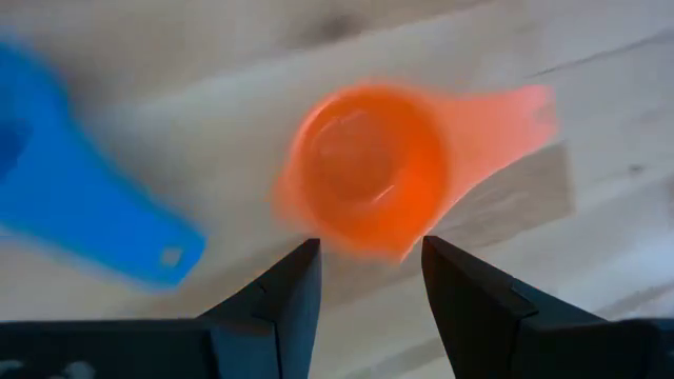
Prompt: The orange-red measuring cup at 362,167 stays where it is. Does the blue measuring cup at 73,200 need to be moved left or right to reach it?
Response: right

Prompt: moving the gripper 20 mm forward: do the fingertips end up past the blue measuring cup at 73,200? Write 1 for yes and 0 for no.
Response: 0

